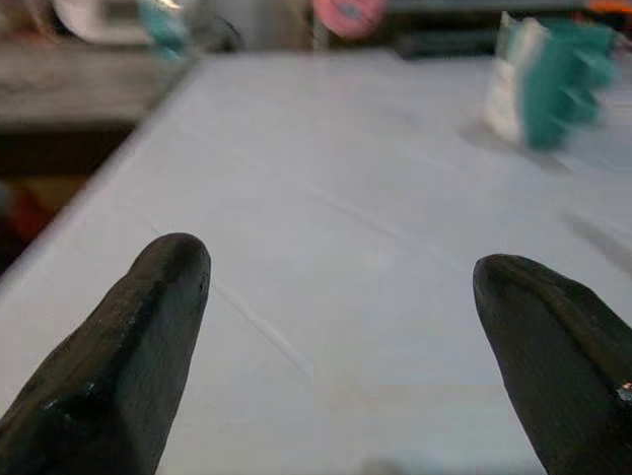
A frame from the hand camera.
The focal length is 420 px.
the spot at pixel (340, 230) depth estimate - 26.7cm.
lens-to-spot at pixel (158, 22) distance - 73.9cm.
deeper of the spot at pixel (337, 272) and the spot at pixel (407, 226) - The spot at pixel (407, 226).
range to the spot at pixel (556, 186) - 31.2cm.
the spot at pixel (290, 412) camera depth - 16.3cm.
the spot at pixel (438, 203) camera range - 29.4cm.
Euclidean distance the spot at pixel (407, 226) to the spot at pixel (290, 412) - 14.9cm.
